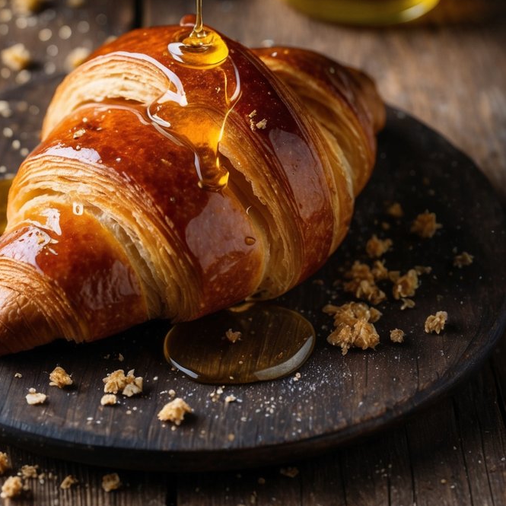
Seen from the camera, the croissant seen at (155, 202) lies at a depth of 533 mm.
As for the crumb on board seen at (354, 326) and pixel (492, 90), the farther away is pixel (492, 90).
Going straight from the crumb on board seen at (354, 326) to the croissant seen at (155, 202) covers 76 mm.
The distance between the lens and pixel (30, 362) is 538 mm.
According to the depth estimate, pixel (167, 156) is 543 mm from the camera.
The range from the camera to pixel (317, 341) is 548 mm.
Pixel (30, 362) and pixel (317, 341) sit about 90 mm from each other.
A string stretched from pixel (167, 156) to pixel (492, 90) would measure 205 mm.
